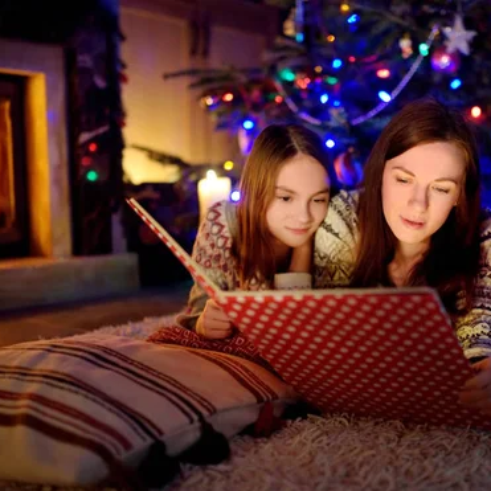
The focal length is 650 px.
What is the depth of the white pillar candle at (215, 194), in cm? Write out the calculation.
Edge pixels: (211, 169), (201, 222)
Physical size ~ 20.6 cm
Size in the image = sqrt((211 - 201)**2 + (222 - 169)**2) = 54 px
Depth = focal length * physical size / size in the image = 650 * 20.6 / 54 = 248.0 cm
